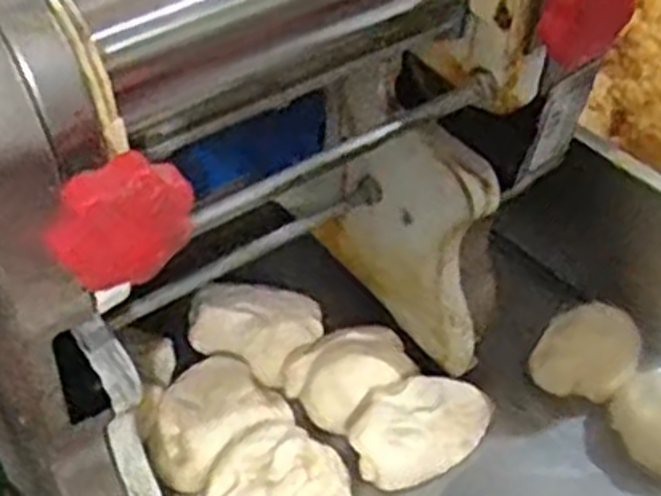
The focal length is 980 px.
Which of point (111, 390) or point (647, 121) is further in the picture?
point (647, 121)

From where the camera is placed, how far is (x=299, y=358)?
62.8cm

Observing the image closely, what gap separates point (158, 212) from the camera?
0.304m

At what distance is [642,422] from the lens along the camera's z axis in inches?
24.10

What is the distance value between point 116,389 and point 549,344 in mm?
314

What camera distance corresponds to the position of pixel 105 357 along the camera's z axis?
0.427 metres

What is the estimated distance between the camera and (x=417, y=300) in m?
0.614

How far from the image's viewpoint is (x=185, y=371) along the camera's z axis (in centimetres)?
61.3

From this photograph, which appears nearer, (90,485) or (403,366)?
(90,485)

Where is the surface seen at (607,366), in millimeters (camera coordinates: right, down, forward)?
(180, 77, 630)

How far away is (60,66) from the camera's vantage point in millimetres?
302

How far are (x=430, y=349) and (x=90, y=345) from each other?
0.261 m

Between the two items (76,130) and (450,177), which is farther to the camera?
(450,177)

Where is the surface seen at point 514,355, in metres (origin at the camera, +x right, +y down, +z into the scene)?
(0.132, 0.078, 0.701)

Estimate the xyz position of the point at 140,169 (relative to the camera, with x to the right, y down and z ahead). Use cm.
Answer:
(-5.7, -2.4, 29.7)

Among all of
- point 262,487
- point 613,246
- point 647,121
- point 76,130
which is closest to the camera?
point 76,130

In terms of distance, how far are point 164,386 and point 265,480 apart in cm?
10.0

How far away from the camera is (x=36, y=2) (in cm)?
30.1

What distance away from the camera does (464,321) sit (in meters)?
0.599

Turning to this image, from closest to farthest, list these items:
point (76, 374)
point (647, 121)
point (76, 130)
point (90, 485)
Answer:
1. point (76, 130)
2. point (76, 374)
3. point (90, 485)
4. point (647, 121)

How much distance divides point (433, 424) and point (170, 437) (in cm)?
15.7

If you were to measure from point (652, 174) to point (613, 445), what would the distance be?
174 mm

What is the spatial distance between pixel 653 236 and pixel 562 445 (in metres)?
0.166
